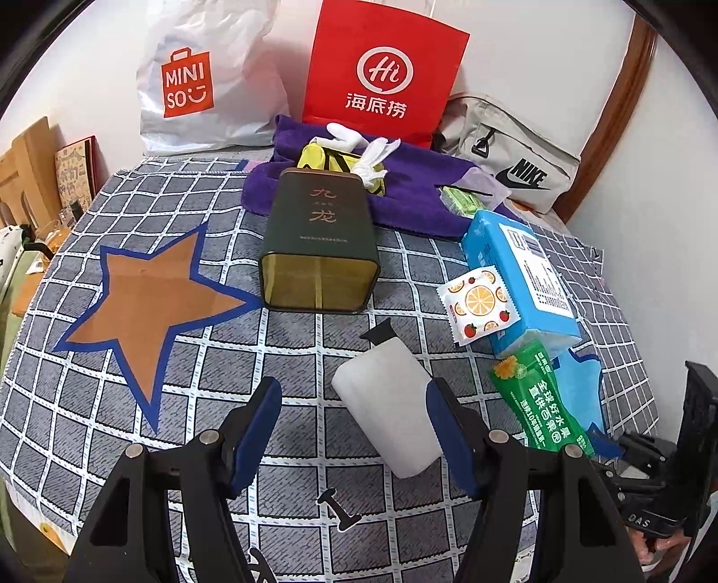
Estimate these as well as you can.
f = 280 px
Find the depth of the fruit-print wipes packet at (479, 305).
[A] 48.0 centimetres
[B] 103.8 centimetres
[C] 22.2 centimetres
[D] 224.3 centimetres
[C] 22.2 centimetres

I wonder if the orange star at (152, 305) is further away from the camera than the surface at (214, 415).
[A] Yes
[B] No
[A] Yes

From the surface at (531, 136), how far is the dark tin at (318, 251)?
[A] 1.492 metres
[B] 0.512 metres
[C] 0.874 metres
[B] 0.512 metres

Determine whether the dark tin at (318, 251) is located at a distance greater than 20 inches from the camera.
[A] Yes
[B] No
[B] No

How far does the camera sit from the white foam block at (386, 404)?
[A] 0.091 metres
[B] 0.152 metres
[B] 0.152 metres

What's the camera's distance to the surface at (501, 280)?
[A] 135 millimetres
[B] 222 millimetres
[B] 222 millimetres

